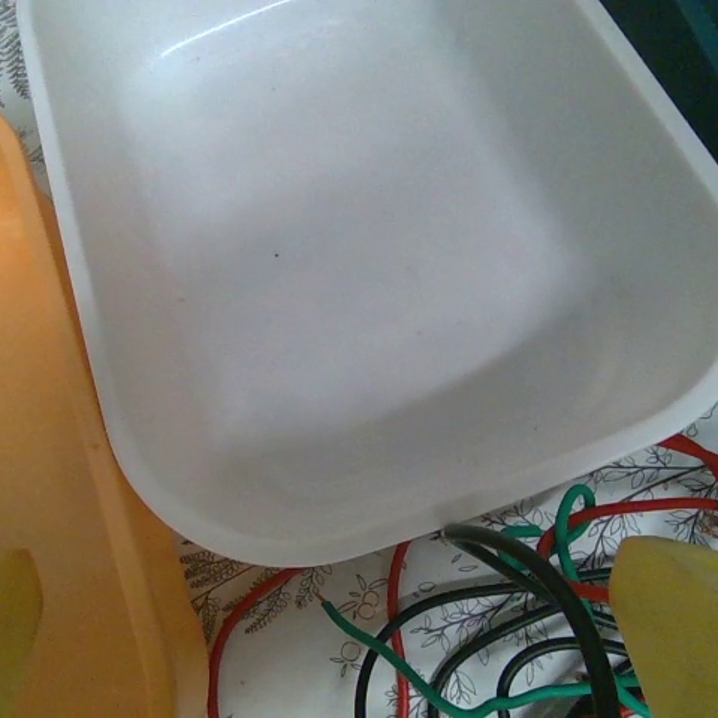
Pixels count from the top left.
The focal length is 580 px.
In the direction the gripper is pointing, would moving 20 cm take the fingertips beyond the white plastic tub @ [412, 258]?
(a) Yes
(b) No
a
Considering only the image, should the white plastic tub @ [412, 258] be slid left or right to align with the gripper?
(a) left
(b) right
a
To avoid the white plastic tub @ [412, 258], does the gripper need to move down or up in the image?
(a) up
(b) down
b
